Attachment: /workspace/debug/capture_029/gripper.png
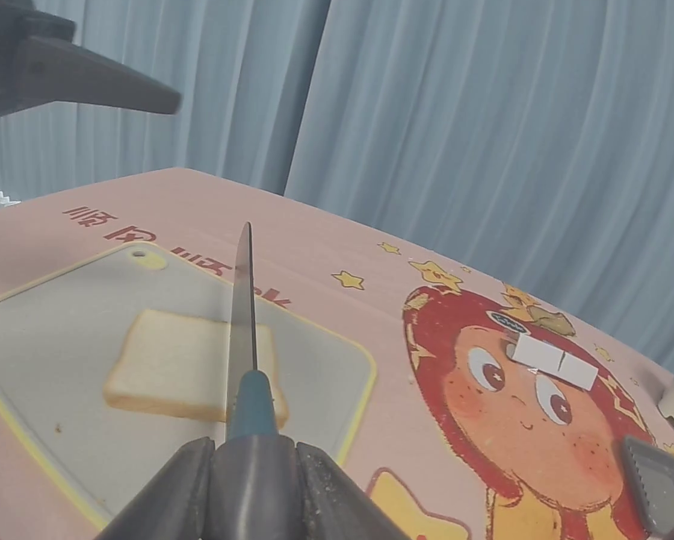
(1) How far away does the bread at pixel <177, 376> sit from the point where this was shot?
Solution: 14.9 cm
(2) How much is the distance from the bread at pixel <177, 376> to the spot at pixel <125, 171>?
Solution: 149.1 cm
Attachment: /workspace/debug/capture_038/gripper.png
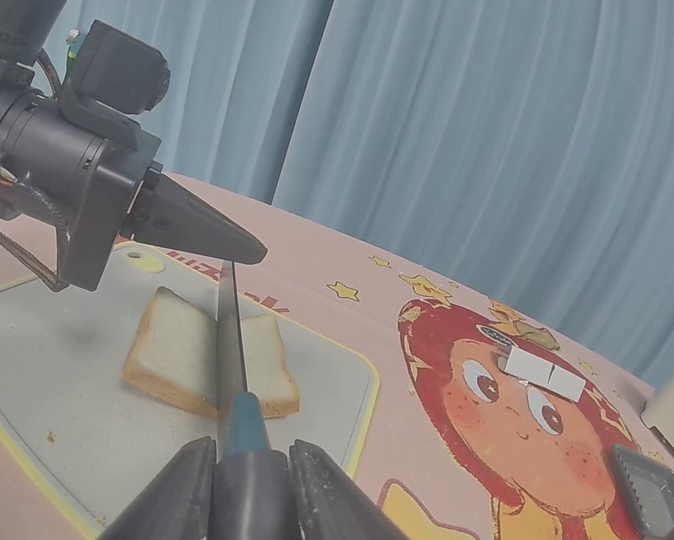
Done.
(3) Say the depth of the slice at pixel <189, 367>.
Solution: 14.4 cm
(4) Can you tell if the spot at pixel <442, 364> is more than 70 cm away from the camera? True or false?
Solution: false
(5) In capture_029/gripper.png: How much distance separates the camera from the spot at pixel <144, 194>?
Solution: 40.2 cm
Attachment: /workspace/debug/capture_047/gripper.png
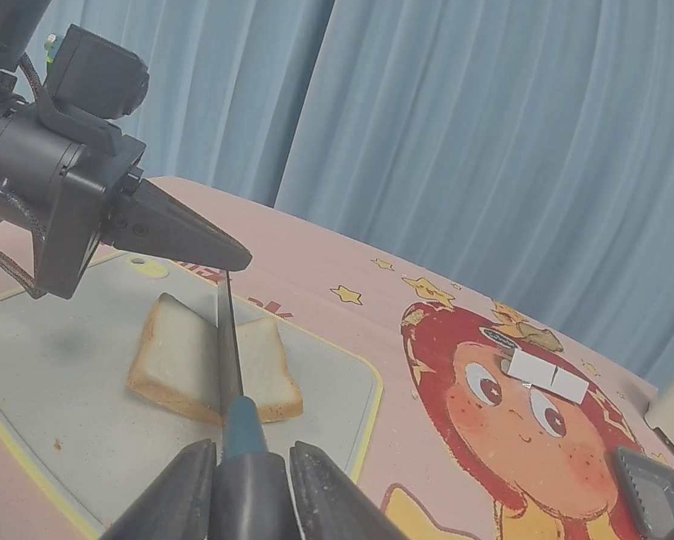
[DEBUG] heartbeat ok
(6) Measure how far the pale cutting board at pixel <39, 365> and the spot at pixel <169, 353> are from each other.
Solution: 8.0 cm
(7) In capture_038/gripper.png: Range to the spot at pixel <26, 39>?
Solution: 7.1 cm
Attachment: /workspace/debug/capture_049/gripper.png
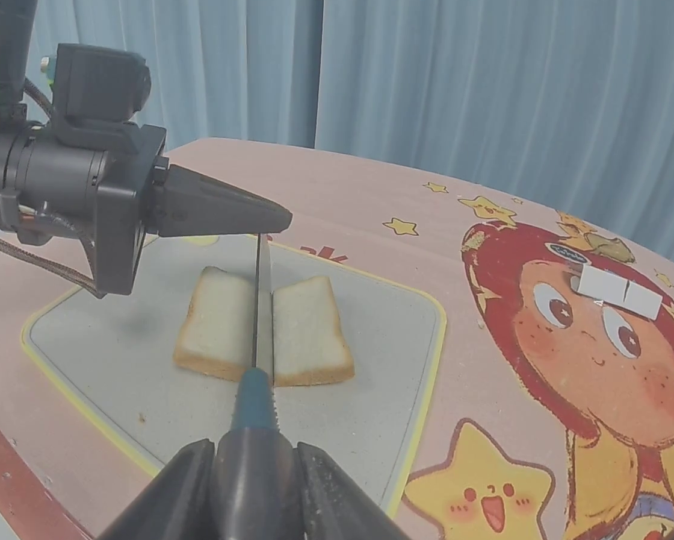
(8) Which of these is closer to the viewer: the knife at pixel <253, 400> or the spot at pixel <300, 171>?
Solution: the knife at pixel <253, 400>
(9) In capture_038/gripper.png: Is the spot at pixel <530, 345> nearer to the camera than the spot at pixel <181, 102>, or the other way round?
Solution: the spot at pixel <530, 345>
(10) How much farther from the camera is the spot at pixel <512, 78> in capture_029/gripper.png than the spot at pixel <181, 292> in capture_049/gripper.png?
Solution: 62.5 cm
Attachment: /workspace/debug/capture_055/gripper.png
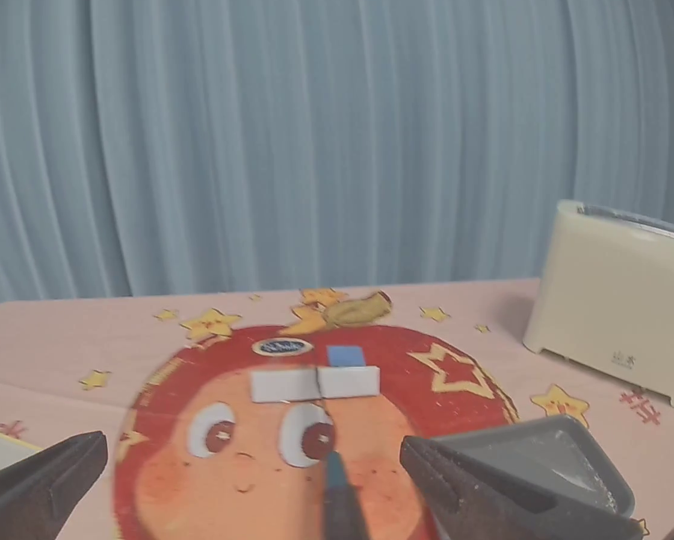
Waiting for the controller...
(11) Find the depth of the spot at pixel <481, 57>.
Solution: 87.3 cm
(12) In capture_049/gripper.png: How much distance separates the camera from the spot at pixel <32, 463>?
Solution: 8.9 cm
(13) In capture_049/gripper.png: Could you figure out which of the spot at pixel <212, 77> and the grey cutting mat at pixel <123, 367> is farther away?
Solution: the spot at pixel <212, 77>
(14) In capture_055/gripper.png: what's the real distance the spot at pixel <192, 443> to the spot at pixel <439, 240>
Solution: 99.6 cm
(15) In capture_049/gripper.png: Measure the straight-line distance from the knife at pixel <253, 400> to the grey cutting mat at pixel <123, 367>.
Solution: 12.1 cm
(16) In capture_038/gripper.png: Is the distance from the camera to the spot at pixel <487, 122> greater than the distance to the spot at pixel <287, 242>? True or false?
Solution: true
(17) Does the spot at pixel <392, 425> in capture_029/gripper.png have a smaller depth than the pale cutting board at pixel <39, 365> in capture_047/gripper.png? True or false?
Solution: false
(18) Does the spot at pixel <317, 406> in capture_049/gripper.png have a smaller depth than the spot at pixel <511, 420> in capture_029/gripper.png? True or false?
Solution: true
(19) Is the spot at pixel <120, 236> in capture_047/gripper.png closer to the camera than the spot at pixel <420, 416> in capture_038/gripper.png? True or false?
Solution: true
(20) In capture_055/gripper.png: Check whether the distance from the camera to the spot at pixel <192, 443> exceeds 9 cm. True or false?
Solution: true
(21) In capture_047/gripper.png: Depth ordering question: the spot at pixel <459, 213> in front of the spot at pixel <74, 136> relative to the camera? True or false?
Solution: false
